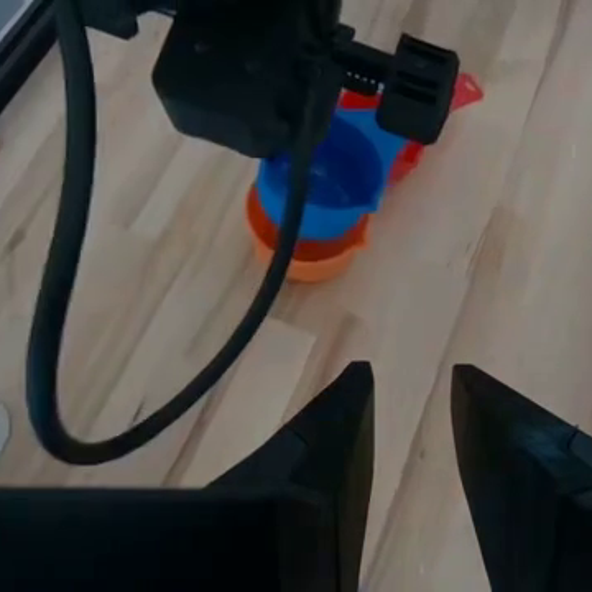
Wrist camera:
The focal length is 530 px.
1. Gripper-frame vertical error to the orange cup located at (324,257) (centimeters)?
The gripper should go 4.0 centimeters down.
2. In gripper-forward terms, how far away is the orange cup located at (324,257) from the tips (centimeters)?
Approximately 25.6 centimeters.
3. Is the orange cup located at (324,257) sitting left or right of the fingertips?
It's left for the orange cup located at (324,257).
